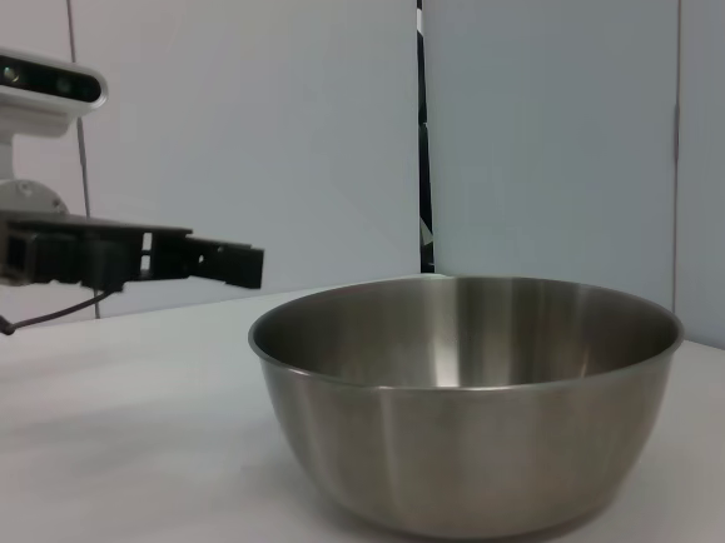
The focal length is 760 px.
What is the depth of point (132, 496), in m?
0.415
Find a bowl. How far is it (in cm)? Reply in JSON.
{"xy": [455, 408], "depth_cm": 30.0}
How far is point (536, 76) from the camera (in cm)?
79.8
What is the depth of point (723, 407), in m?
0.522
